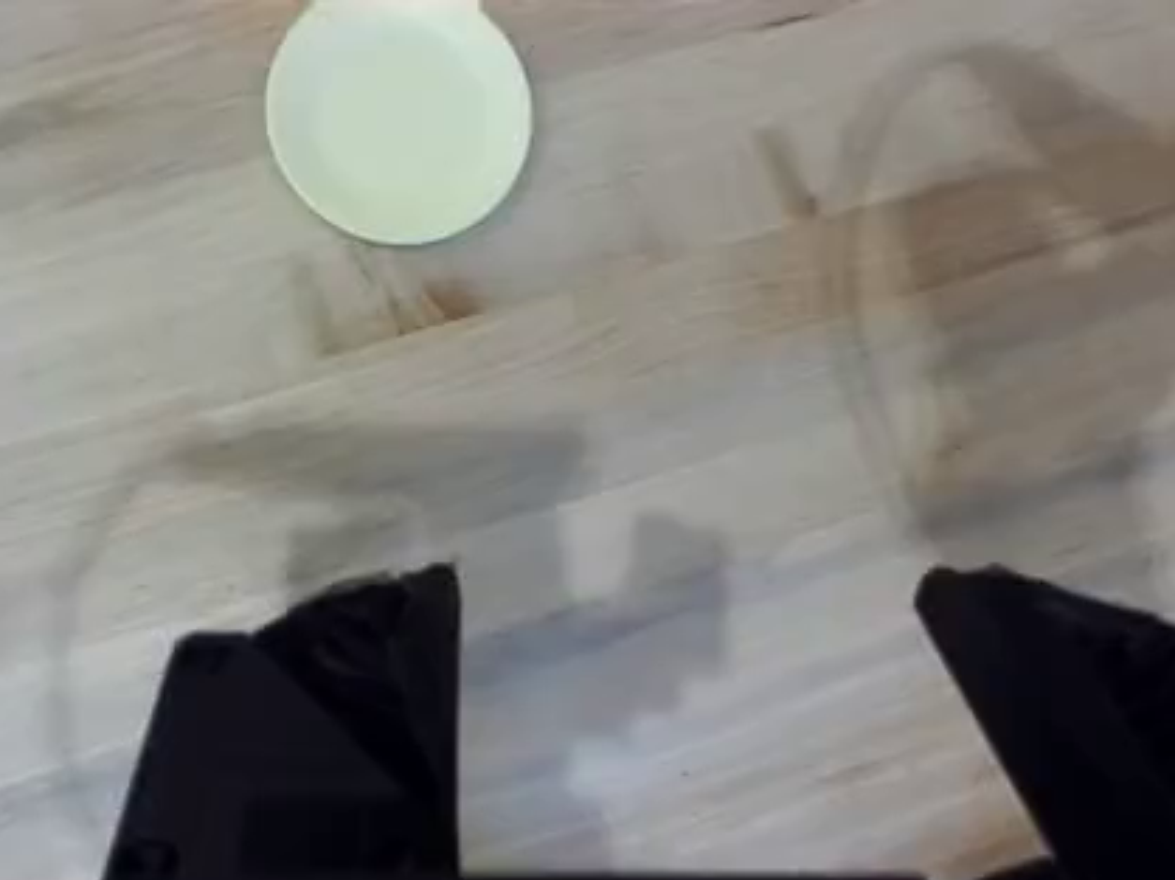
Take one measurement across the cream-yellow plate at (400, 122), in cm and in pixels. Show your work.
True span ≈ 11.3 cm
Edges: (268, 122), (529, 122)
Apparent span = 529 - 268 = 261 px
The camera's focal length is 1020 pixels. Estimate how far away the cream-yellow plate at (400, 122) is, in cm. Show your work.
Depth = focal length * true span / apparent span = 1020 * 11.3 / 261 = 44.2 cm
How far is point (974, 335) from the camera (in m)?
0.479
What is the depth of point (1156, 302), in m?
0.488
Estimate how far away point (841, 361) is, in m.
0.472
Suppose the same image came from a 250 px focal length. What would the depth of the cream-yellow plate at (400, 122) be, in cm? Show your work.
Depth = focal length * true span / apparent span = 250 * 11.3 / 261 = 10.8 cm
